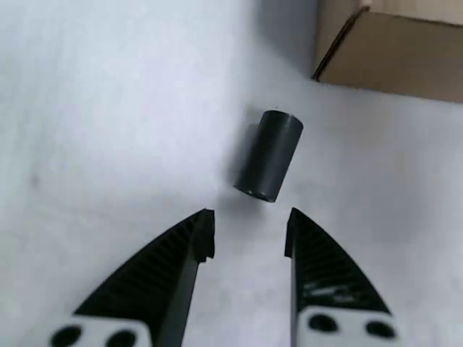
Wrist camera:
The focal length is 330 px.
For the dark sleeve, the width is 2 cm.
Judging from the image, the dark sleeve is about 4 cm long.
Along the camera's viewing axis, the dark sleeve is 15 cm out.
